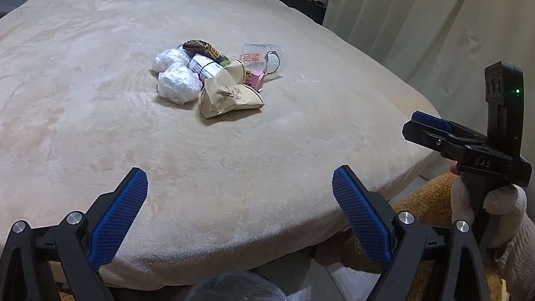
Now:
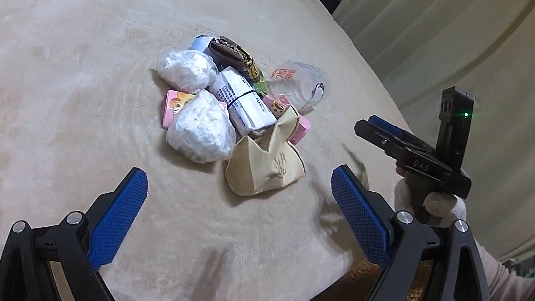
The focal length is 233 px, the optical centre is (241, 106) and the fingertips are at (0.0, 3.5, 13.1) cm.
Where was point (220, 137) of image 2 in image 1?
[186, 79]
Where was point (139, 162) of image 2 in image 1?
[143, 106]
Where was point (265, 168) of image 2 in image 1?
[214, 87]
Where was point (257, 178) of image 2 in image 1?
[210, 95]
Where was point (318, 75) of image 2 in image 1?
[271, 48]
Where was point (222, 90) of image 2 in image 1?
[194, 67]
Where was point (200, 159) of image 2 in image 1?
[179, 99]
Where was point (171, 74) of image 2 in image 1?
[160, 67]
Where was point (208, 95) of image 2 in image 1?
[178, 63]
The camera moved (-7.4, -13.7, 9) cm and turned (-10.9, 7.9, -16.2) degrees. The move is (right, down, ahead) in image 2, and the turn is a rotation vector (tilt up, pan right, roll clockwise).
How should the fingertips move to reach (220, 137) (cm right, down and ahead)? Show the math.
Match in image 1: (186, 79)
Lens distortion: small
Without the rotation = (186, 79) rotated by (10.9, -7.9, 16.2) degrees = (165, 10)
Parallax in y = 10 - 137 = -127 px
Pixels from centre = 10 - 106 = -96 px
Depth = (focal length * move down - pixels from centre * move ahead) / parallax = (233 * (-13.7) - (-96) * 9) / (-127) = (-3192.1 - (-864)) / (-127) = -2328.1 / (-127) = 18.3 cm
Right of the camera = (x - centre x) * depth / focal length = (220 - 241) * 18.3 / 233 = -1.6 cm
Down from the camera = (y - centre y) * depth / focal length = (137 - 106) * 18.3 / 233 = 2.4 cm
Offset = (right, down, depth) - fingertips = (-1.6, 2.4, 18.3) - (0.0, 3.5, 13.1) = (-1.6, -1.1, 5.2) cm
Between the fingers? no
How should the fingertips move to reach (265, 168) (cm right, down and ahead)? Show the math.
Match in image 1: (214, 87)
Lens distortion: small
Without the rotation = (214, 87) rotated by (10.9, -7.9, 16.2) degrees = (193, 29)
Parallax in y = 29 - 168 = -139 px
Pixels from centre = 29 - 106 = -77 px
Depth = (focal length * move down - pixels from centre * move ahead) / parallax = (233 * (-13.7) - (-77) * 9) / (-139) = (-3192.1 - (-693)) / (-139) = -2499.1 / (-139) = 18.0 cm
Right of the camera = (x - centre x) * depth / focal length = (265 - 241) * 18.0 / 233 = 1.9 cm
Down from the camera = (y - centre y) * depth / focal length = (168 - 106) * 18.0 / 233 = 4.8 cm
Offset = (right, down, depth) - fingertips = (1.9, 4.8, 18.0) - (0.0, 3.5, 13.1) = (1.9, 1.3, 4.9) cm
Between the fingers? no
